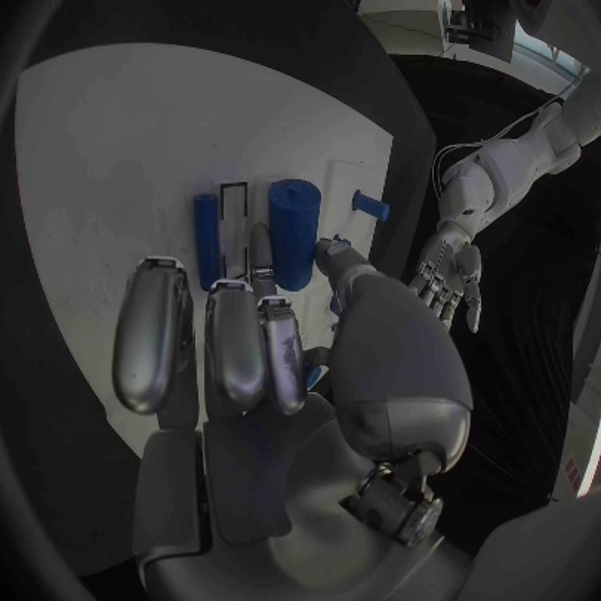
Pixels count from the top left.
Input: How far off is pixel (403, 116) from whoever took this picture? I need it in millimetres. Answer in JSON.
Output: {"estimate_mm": 255}
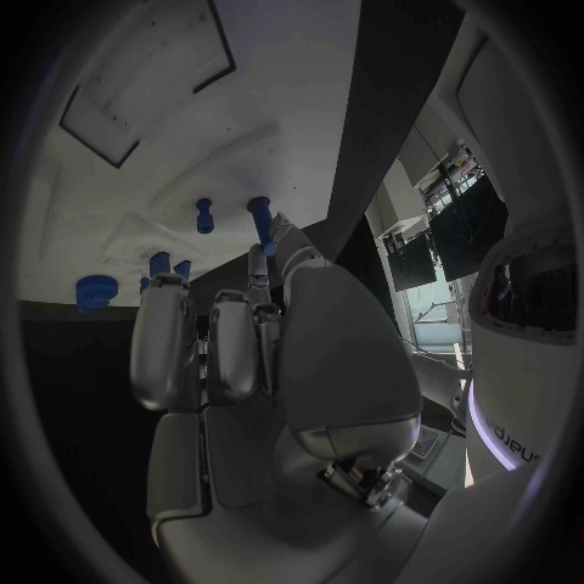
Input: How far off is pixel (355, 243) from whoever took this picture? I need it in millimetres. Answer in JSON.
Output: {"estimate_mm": 1326}
